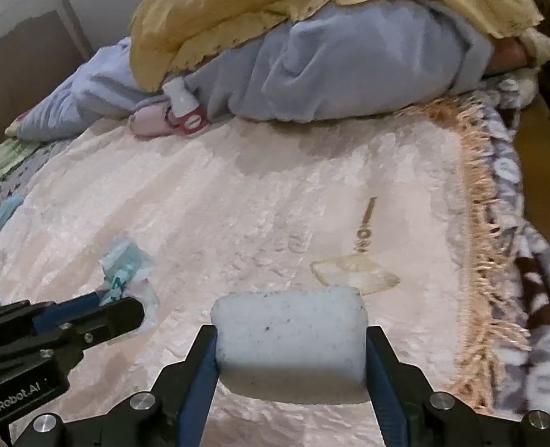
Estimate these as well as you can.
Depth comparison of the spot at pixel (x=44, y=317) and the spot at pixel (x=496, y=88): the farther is the spot at pixel (x=496, y=88).
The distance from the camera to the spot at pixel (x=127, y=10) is 1587mm.
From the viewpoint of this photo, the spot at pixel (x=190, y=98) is 559mm away.
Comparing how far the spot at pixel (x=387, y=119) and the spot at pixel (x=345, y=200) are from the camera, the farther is the spot at pixel (x=387, y=119).
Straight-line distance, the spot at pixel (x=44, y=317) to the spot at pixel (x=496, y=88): 471mm.
